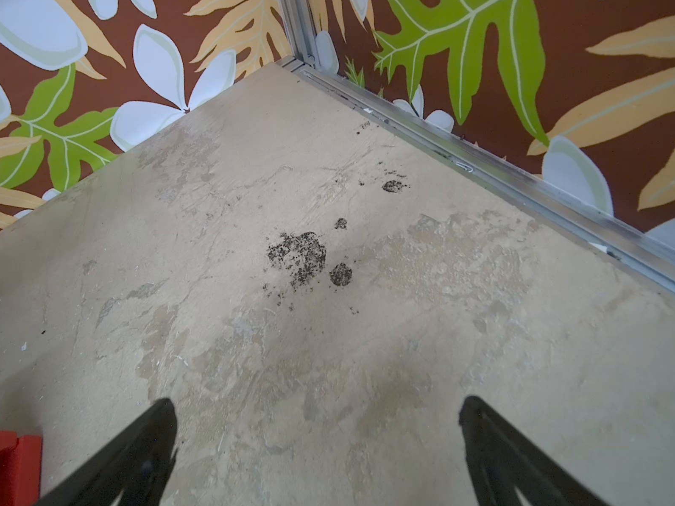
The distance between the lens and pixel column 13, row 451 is 184 mm.
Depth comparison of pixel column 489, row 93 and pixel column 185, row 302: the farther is pixel column 489, row 93.
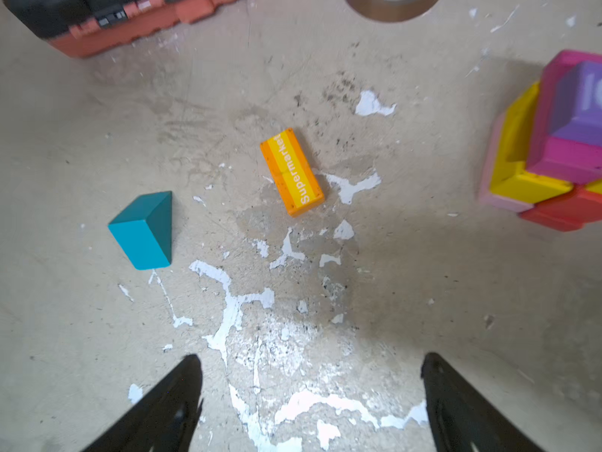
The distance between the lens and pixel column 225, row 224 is 204 mm.
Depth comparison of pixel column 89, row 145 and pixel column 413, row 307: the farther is pixel column 89, row 145.
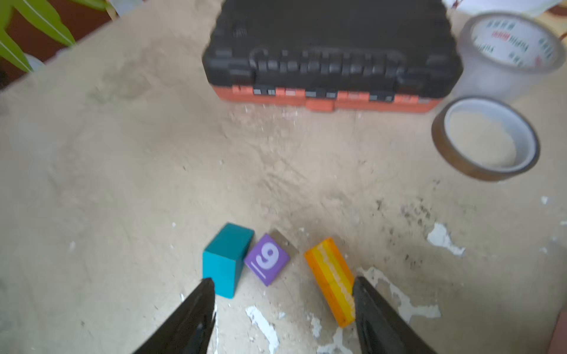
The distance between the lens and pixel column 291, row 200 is 206 mm.
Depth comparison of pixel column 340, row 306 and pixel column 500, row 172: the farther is pixel column 500, row 172.
